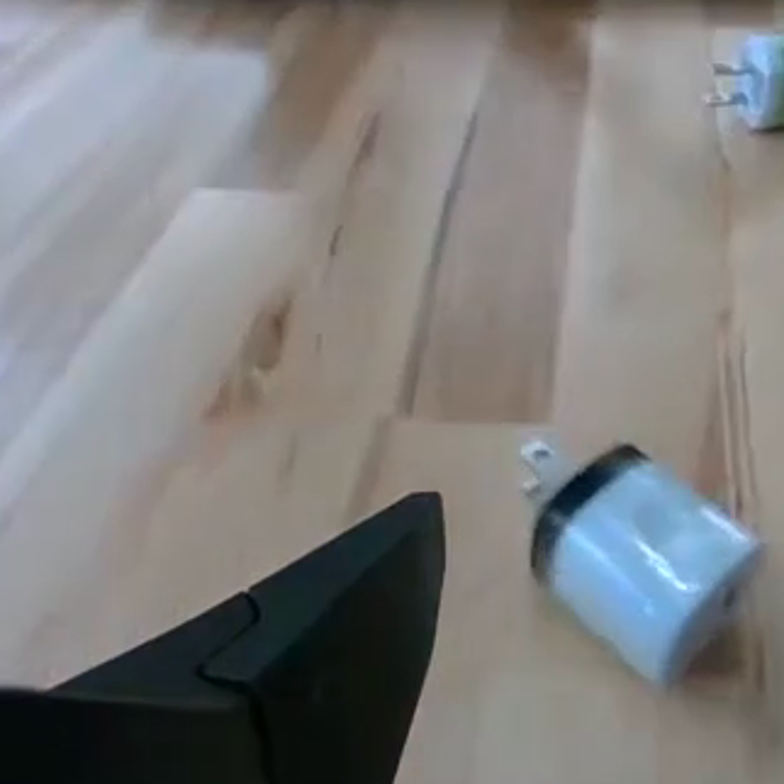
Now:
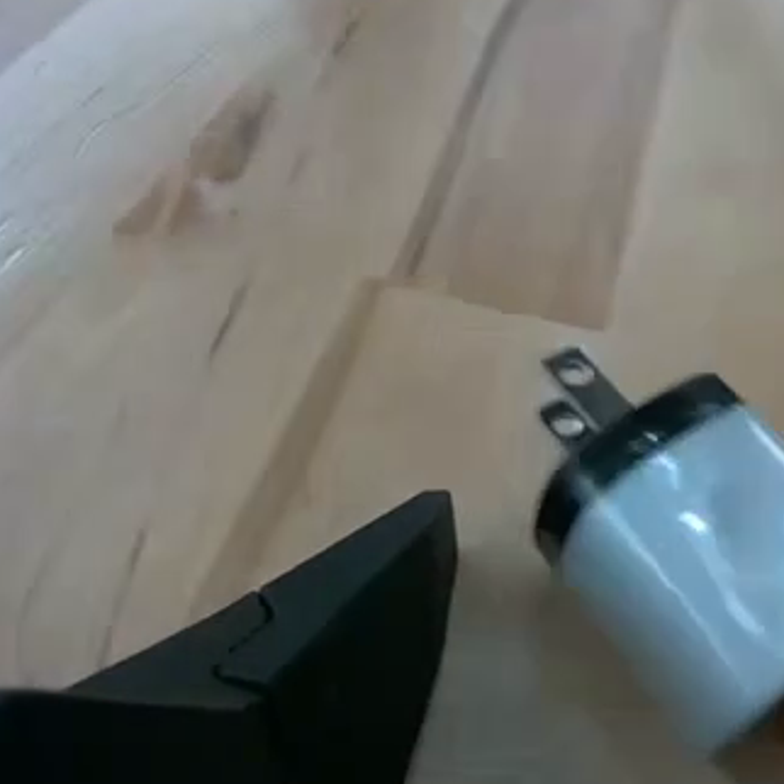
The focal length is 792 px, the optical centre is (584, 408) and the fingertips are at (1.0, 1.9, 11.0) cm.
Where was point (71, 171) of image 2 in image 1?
[164, 381]
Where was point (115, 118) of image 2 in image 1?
[187, 337]
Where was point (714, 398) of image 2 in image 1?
[628, 458]
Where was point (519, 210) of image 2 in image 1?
[479, 346]
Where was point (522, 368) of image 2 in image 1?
[497, 460]
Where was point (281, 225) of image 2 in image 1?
[312, 391]
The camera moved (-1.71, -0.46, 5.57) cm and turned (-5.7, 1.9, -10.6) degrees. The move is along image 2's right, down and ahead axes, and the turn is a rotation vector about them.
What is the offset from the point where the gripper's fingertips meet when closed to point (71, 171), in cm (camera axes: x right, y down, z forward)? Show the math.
Same point in image 1: (164, 381)
Lens distortion: small
Without the rotation = (164, 381) rotated by (5.7, -1.9, 10.6) degrees = (144, 219)
Disparity in x = 144 - 71 = 73 px
Pixels from centre = 144 - 584 = -440 px
Depth = (focal length * move right - pixels from centre * move ahead) / disparity = (792 * (-1.71) - (-440) * 5.57) / 73 = (-1354.32 - (-2450.8)) / 73 = 1096.48 / 73 = 15.0 cm
Right of the camera = (x - centre x) * depth / focal length = (71 - 584) * 15.0 / 792 = -9.7 cm
Down from the camera = (y - centre y) * depth / focal length = (171 - 408) * 15.0 / 792 = -4.5 cm
Offset = (right, down, depth) - fingertips = (-9.7, -4.5, 15.0) - (1.0, 1.9, 11.0) = (-10.7, -6.4, 4.0) cm
Would the fingertips close on that exact spot? no
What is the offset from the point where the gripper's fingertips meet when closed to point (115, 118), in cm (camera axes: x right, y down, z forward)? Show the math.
Same point in image 1: (187, 337)
Lens distortion: small
Without the rotation = (187, 337) rotated by (5.7, -1.9, 10.6) degrees = (174, 178)
Disparity in y = 178 - 118 = 60 px
Pixels from centre = 178 - 408 = -230 px
Depth = (focal length * move down - pixels from centre * move ahead) / disparity = (792 * (-0.46) - (-230) * 5.57) / 60 = (-364.32 - (-1281.1)) / 60 = 916.78 / 60 = 15.3 cm
Right of the camera ≈ -9.2 cm
Down from the camera ≈ -5.7 cm
Offset = (right, down, depth) - fingertips = (-9.2, -5.7, 15.3) - (1.0, 1.9, 11.0) = (-10.2, -7.6, 4.3) cm
Would the fingertips close on that exact spot? no
